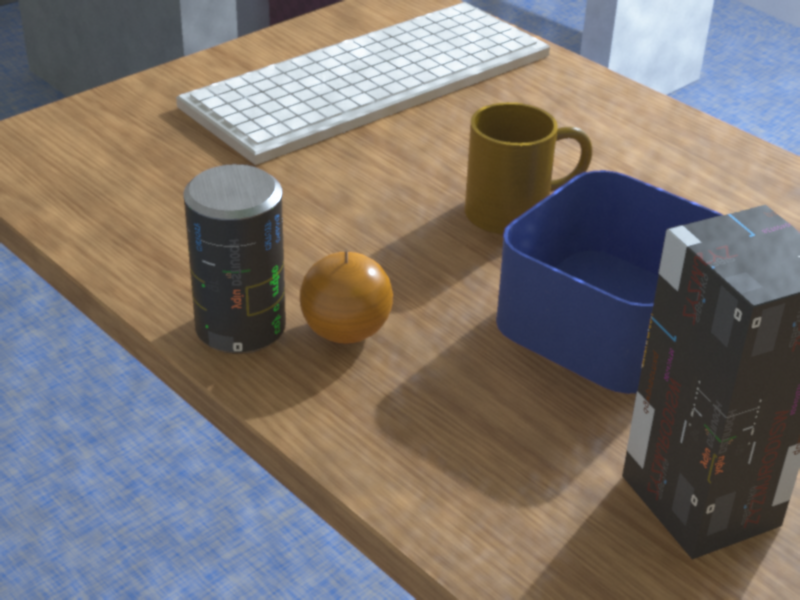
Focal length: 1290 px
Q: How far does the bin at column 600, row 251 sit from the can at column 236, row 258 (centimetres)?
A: ~31.6 centimeters.
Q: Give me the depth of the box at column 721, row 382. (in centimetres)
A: ~70.4 centimeters.
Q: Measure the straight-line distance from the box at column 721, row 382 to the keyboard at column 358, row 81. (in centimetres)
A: ~61.5 centimeters.
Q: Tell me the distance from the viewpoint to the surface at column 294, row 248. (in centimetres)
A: ~102.8 centimeters.
